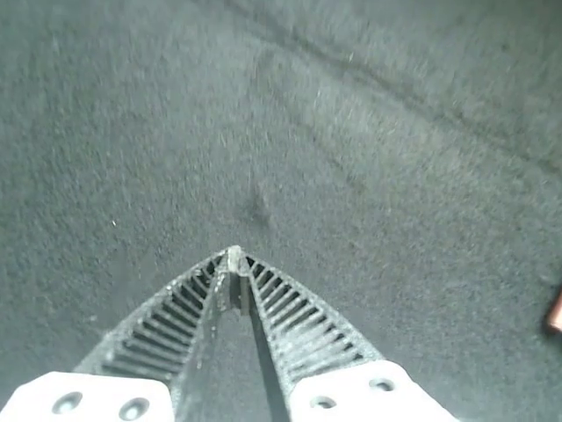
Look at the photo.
Estimate depth: the surface at 19,238.
=> 0.169 meters
The surface at 117,236 is how far from the camera?
=> 0.173 meters
how far apart the surface at 19,238 and the surface at 205,256
=> 0.078 meters
Estimate the true distance between the surface at 117,236 and the surface at 447,67.
=> 0.177 meters
please estimate depth for the surface at 95,20
=> 0.193 meters
In the actual world, the surface at 212,62 is how far from the surface at 95,20?
=> 0.060 meters
Are the camera and the surface at 212,62 more than 0.32 meters apart? Return a boolean.
=> false
Tell me the distance between the camera and the surface at 205,256.
=> 0.173 meters
